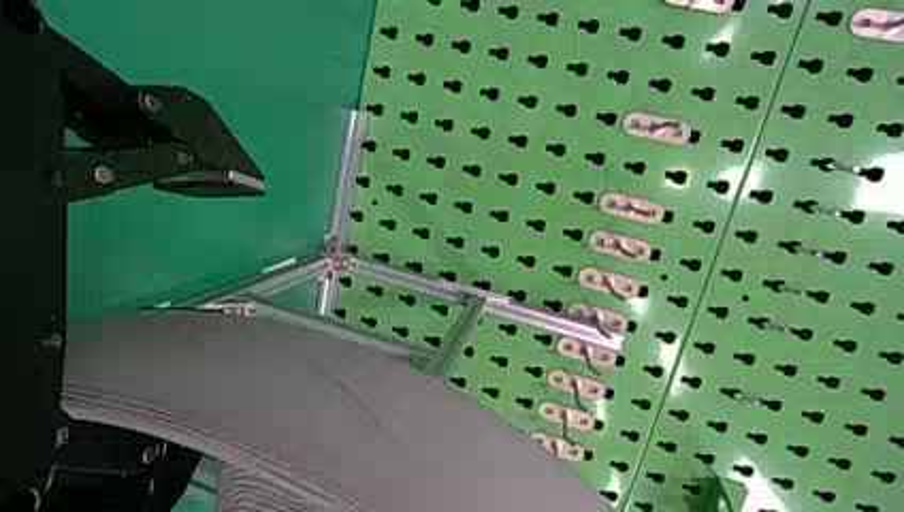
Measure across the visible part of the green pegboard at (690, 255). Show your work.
Real size ≈ 64.6 cm
Edges: (367, 255), (892, 255)
Apparent size = 892 − 367 = 525 px
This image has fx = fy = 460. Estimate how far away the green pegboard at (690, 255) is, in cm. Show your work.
Depth = focal length × real size / apparent size = 460 × 64.6 / 525 = 56.6 cm
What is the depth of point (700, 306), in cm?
58.3
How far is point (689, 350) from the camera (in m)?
0.595
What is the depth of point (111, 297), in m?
0.341
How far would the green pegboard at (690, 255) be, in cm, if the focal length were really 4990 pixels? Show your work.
Depth = focal length × real size / apparent size = 4990 × 64.6 / 525 = 614.0 cm
